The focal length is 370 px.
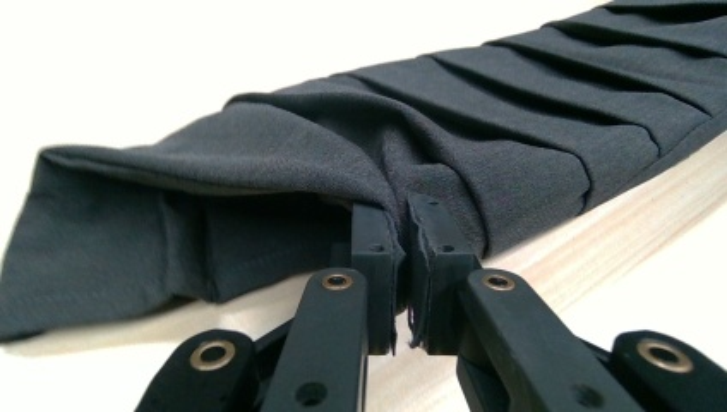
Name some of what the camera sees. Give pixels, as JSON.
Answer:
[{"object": "cloth", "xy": [446, 129]}]

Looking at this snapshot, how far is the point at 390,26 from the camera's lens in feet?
1.021

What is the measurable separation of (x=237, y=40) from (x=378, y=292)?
258mm

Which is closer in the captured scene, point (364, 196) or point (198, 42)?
point (364, 196)

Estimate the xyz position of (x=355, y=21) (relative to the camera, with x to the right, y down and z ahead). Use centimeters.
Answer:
(-0.7, -15.4, 30.9)

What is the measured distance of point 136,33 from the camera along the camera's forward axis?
0.262m

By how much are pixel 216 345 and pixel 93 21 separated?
304 mm

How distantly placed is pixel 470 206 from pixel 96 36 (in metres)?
0.279

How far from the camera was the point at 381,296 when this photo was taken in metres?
0.082

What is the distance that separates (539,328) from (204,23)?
1.015ft

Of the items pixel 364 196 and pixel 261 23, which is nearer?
pixel 364 196

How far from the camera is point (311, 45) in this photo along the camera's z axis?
28.3 cm

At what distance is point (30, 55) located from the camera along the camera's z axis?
0.768ft

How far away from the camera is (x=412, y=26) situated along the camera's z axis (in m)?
0.316

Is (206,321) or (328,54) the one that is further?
(328,54)

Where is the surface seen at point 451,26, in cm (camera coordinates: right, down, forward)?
(7.7, -15.7, 32.4)

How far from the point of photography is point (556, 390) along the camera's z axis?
4.8 centimetres

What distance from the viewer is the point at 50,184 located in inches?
6.07
